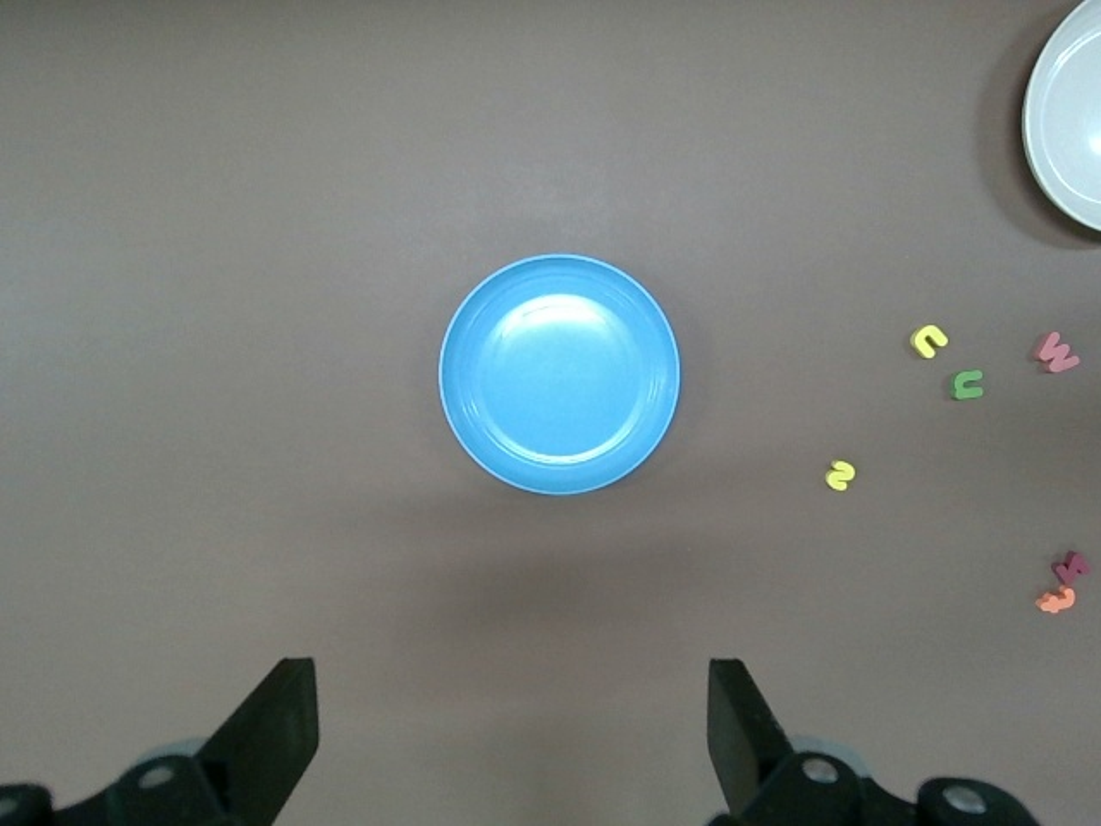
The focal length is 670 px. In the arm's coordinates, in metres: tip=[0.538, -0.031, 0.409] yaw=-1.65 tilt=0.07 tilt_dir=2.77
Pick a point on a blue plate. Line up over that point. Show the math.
Blue plate: pixel (559, 362)
Where the gripper would land: (553, 418)
Gap right in the image ~ 0.006 m
Gap up in the image ~ 0.048 m
Image right, in the arm's axes = (cos(yaw), sin(yaw)) = (cos(-1.65), sin(-1.65)) = (-0.079, -0.997)
Image up, in the arm's axes = (-sin(yaw), cos(yaw)) = (0.997, -0.079)
Move = gap right * image right + gap up * image up = 0.006 * (-0.079, -0.997) + 0.048 * (0.997, -0.079) = (0.047, -0.010) m
Goal = tip + move = (0.538, -0.031) + (0.047, -0.010) = (0.585, -0.041) m
Distance to move = sqrt(0.047**2 + (-0.010)**2) = 0.048 m
Lined up to begin with (within 0.02 m)? 0.048 >= 0.02, so no
